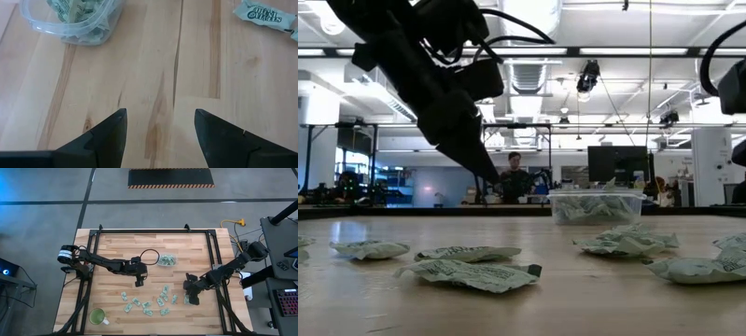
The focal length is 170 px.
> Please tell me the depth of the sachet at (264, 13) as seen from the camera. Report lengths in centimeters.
18.6 centimeters
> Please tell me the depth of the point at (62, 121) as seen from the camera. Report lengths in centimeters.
17.4 centimeters
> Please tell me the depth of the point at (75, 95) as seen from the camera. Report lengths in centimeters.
18.2 centimeters
